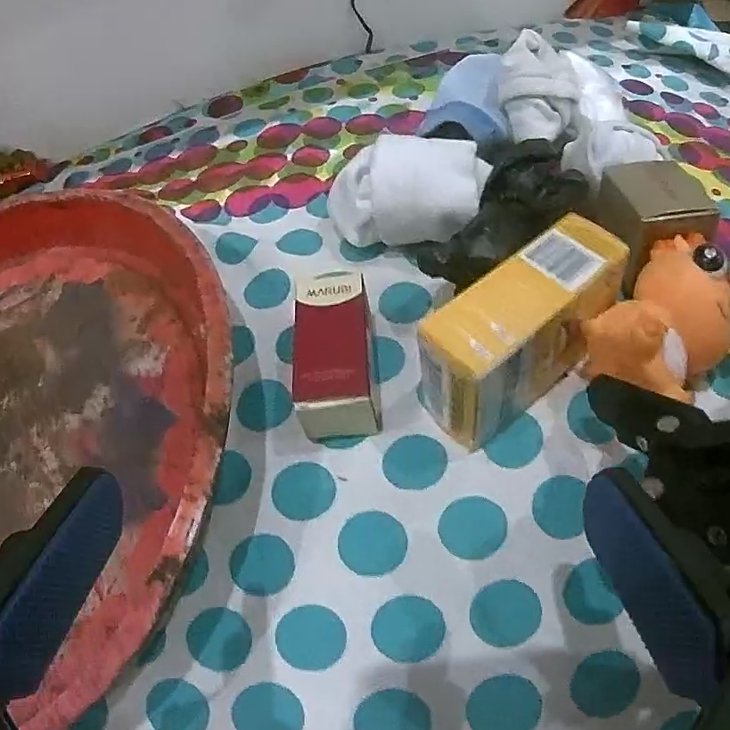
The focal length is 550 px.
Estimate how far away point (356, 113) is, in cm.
36.8
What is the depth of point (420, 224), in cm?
24.4
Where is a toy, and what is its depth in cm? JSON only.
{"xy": [679, 322], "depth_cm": 17.9}
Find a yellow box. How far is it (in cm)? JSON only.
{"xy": [501, 341], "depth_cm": 17.0}
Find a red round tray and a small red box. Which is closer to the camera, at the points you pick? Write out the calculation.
Red round tray: at (61, 333), depth ≈ 27.1 cm
Small red box: at (333, 357), depth ≈ 20.4 cm
Comparison: 20.4 < 27.1
Answer: small red box
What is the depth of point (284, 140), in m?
0.358
